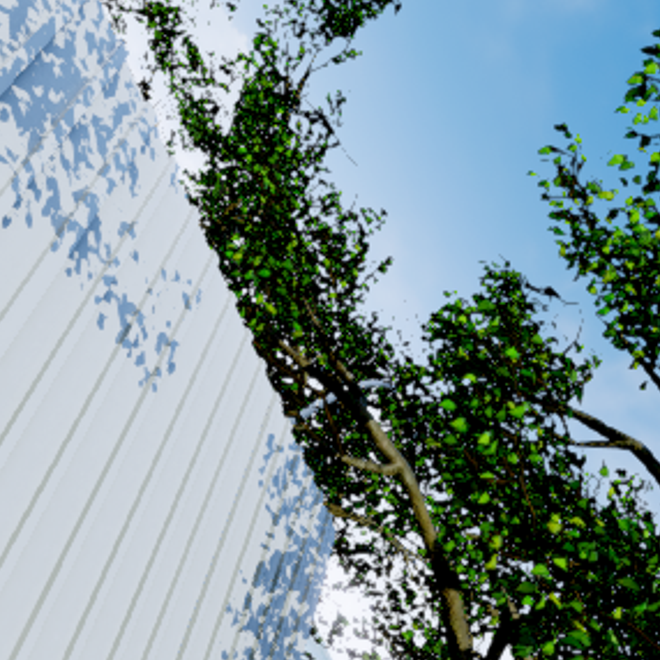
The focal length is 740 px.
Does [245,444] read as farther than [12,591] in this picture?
Yes

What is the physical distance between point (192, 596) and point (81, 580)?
5.53 ft

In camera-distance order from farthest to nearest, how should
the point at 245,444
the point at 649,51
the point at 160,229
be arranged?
the point at 649,51
the point at 245,444
the point at 160,229

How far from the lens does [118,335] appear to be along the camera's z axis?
17.9 feet

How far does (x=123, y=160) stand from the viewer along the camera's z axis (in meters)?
5.54

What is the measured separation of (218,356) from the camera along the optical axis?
6.98 m

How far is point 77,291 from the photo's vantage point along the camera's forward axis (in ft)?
16.5

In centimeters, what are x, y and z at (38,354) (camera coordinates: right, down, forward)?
(-193, 15, 459)

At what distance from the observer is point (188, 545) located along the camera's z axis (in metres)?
6.29

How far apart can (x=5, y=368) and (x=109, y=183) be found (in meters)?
1.72

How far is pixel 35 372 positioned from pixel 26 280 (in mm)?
599

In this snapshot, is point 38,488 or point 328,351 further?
point 328,351

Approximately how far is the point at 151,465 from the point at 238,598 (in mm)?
2234

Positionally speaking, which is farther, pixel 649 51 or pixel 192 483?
pixel 649 51

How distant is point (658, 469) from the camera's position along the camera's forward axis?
14.4 metres

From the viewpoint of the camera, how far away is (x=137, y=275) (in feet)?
18.8

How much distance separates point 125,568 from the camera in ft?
17.7

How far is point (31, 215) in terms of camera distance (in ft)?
15.1

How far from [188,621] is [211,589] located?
41 cm

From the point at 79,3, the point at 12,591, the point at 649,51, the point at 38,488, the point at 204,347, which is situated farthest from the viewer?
the point at 649,51

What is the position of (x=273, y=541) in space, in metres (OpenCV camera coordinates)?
(-0.66, 2.33, 7.97)

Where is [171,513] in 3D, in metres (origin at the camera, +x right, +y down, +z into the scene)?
(-1.36, 1.56, 6.03)

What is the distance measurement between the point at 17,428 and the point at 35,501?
0.52 metres
